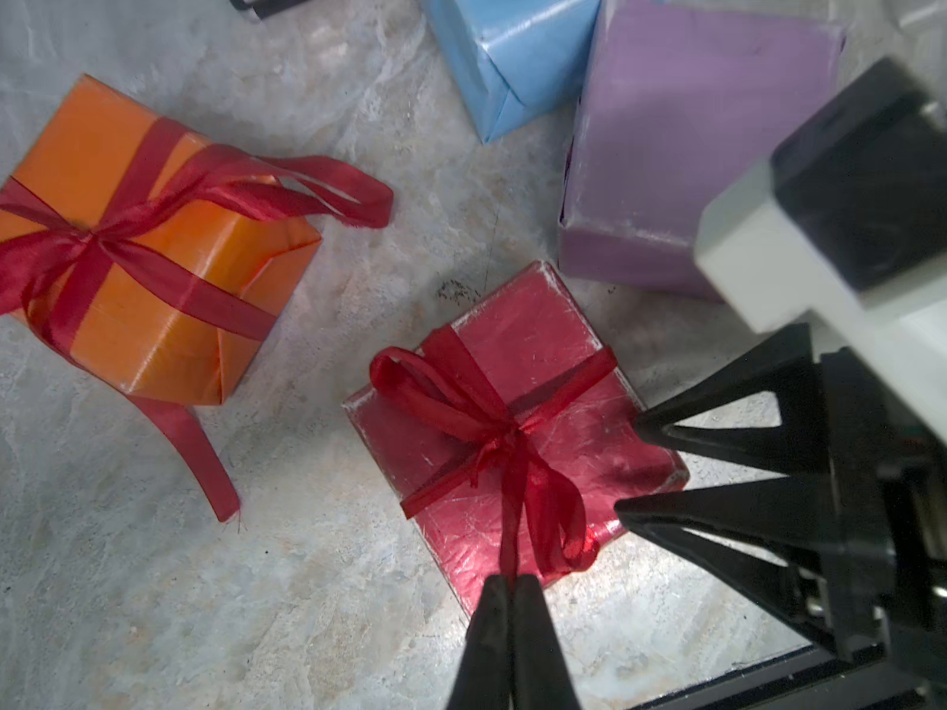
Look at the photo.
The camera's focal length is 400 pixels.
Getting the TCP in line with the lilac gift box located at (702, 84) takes 10.6 cm to the right and 11.7 cm up.
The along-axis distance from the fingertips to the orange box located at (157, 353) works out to 13.1 cm.
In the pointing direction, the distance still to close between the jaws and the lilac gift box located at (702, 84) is 19.3 cm.
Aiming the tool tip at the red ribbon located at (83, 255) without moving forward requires 23.2 cm to the left and 3.9 cm up.
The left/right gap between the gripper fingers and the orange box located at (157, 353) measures 18.8 cm to the left.
